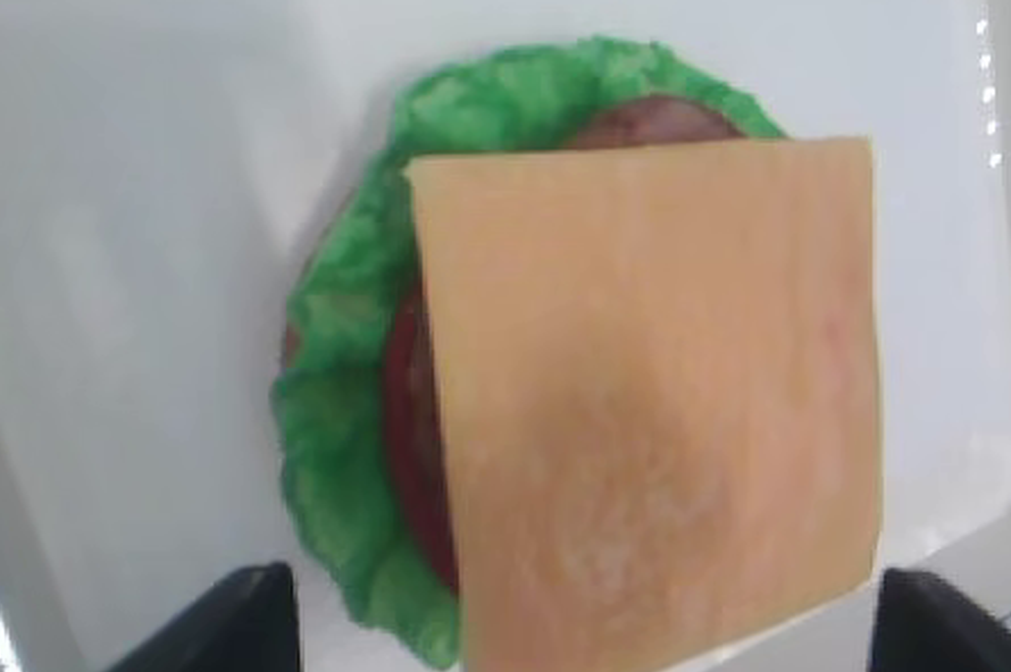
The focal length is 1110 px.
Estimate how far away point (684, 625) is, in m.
0.178
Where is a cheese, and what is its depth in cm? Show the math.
Position in the image: (646, 430)
Endpoints: (638, 149), (695, 657)
Apparent span = sqrt((695 - 638)**2 + (657 - 149)**2) = 511 px
Real span ~ 8.2 cm
Depth = focal length * real span / apparent span = 1110 * 8.2 / 511 = 17.8 cm
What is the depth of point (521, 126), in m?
0.180
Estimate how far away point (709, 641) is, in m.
0.182
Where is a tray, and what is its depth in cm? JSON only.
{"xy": [103, 611], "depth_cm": 18.1}
